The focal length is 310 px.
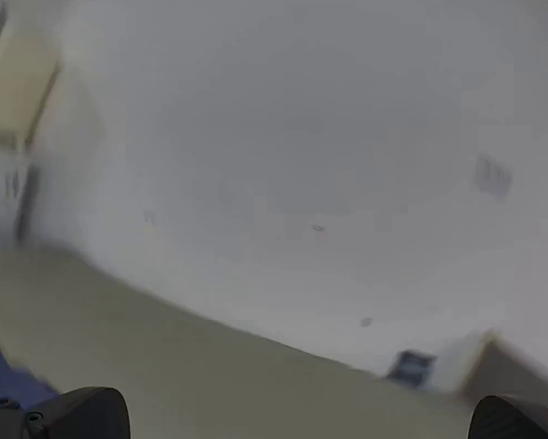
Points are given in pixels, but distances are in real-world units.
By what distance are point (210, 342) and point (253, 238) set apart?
1.392 feet

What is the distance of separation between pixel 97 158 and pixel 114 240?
350mm

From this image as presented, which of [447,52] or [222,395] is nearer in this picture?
[222,395]

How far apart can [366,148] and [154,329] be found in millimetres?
993

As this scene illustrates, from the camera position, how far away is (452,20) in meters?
1.164

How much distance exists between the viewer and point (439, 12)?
1.163 meters

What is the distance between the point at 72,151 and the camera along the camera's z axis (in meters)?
1.179

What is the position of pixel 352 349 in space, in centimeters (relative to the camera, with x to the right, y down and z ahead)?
(31.7, 53.2, 118.4)

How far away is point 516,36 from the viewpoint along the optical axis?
116.1 cm

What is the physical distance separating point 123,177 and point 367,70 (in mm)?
1079

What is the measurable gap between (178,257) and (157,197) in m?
0.247

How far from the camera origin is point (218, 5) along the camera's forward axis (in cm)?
117.2

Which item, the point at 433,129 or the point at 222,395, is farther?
the point at 433,129

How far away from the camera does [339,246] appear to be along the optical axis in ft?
3.881

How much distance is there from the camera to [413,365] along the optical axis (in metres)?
1.187

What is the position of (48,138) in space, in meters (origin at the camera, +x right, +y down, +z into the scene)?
(-1.031, -0.390, 1.179)

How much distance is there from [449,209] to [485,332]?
23.99 inches

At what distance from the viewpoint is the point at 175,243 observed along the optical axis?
117.8 cm

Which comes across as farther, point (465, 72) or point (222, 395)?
point (465, 72)

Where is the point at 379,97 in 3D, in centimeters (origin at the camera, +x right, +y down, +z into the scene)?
(41.7, -50.7, 117.6)

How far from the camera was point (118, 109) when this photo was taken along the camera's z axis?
3.868 ft
